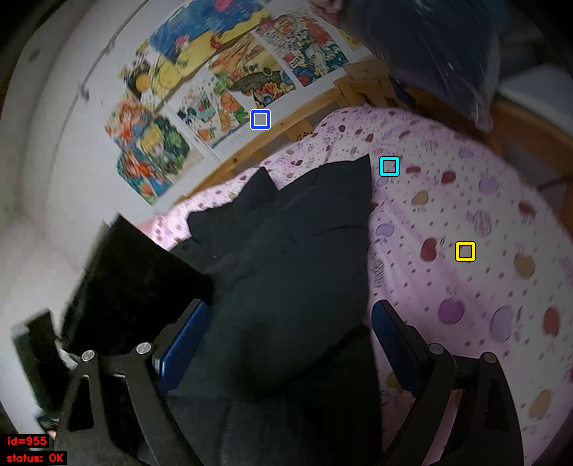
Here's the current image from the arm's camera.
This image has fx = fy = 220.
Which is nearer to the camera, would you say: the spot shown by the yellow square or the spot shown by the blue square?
The spot shown by the yellow square.
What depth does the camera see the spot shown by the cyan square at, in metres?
0.214 metres.
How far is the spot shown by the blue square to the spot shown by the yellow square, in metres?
1.020 metres.
